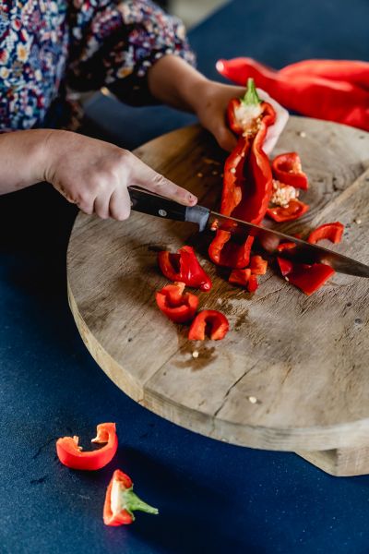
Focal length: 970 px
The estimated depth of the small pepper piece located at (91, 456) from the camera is 81.6 cm.
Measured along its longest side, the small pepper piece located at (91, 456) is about 5.2 cm.
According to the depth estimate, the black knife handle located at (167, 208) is 85.0 cm from the camera.
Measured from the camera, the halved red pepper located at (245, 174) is 92.6 cm away.
